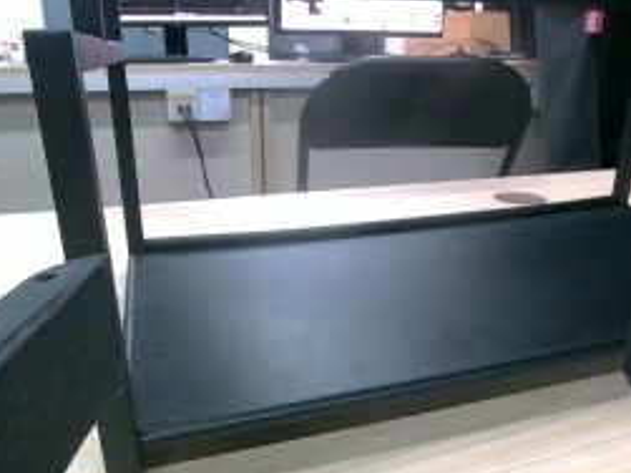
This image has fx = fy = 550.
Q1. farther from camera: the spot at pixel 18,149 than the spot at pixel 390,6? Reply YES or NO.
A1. NO

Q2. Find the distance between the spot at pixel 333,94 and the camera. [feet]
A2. From the look of it, the spot at pixel 333,94 is 3.5 ft from the camera.

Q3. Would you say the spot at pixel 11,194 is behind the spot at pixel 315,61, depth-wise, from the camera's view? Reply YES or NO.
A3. NO

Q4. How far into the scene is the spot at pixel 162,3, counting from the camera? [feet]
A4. Measured from the camera, the spot at pixel 162,3 is 5.7 ft away.

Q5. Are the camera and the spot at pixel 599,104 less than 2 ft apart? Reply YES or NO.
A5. NO

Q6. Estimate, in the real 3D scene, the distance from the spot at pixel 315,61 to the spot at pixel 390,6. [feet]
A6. The Euclidean distance from the spot at pixel 315,61 to the spot at pixel 390,6 measures 1.3 ft.

